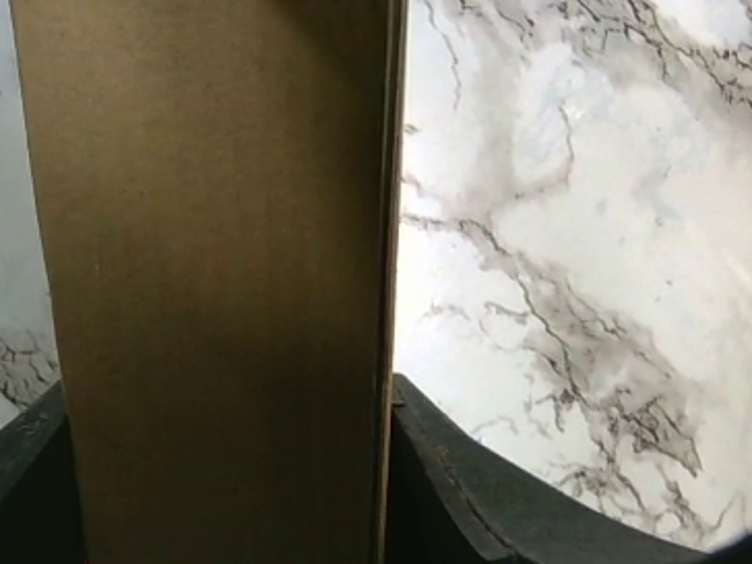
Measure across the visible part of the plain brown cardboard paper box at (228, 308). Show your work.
Real span ≈ 4.7 cm
Endpoints: (54, 308), (389, 308)
Span in pixels = 389 − 54 = 335 px
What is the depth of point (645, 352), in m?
0.264
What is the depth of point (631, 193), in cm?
24.6
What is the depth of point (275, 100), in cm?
10.4
